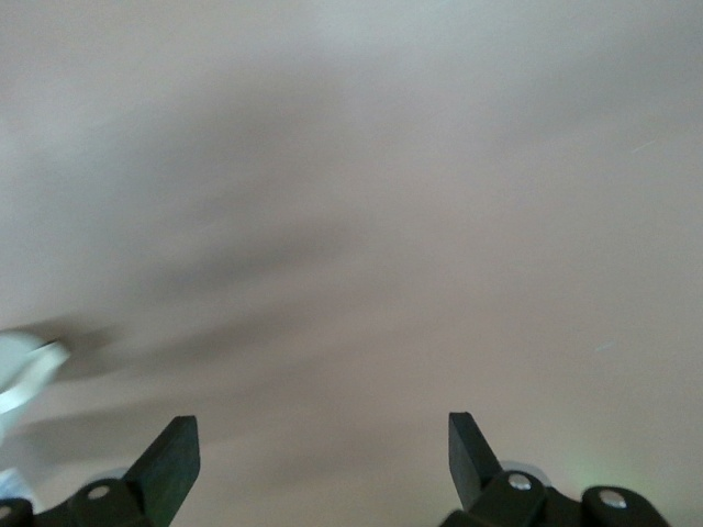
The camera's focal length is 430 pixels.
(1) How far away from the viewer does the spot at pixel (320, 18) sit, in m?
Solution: 0.330 meters
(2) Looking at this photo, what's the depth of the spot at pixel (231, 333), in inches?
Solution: 18.3 inches
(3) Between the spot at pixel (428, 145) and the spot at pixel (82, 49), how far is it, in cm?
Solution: 29.3 centimeters
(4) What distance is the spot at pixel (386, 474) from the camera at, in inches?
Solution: 22.8 inches
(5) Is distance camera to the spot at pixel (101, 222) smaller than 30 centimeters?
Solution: Nope
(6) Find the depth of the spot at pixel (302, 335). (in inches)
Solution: 18.4 inches
